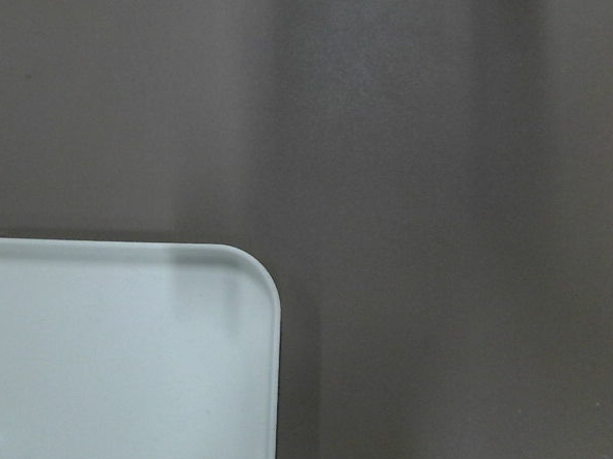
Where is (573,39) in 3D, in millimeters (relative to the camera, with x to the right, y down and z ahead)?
(138, -99, 251)

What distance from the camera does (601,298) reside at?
238 mm

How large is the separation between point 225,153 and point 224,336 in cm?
9.9

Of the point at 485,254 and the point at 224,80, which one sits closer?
the point at 485,254

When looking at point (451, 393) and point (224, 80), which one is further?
point (224, 80)

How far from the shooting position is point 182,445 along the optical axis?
0.248 metres

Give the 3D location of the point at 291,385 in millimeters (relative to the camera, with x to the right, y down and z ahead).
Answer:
(-8, 81, 249)

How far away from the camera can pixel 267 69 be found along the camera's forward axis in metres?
0.266

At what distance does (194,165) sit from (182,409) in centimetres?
13.1

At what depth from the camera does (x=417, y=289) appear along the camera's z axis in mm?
247

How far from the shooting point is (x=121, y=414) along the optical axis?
253mm

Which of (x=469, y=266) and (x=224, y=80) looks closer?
(x=469, y=266)

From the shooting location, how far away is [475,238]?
0.809 feet

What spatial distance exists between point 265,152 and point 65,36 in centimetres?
14.3

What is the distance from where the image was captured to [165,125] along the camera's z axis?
0.269 meters

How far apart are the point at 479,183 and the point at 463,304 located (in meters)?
0.062

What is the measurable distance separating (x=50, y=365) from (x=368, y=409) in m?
0.173

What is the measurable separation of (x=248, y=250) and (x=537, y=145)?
0.160 m

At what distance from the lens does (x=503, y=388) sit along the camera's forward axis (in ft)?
0.784

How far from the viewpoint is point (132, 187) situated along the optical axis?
0.268 m

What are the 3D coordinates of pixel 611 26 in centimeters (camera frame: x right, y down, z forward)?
(15.8, -10.5, 25.0)
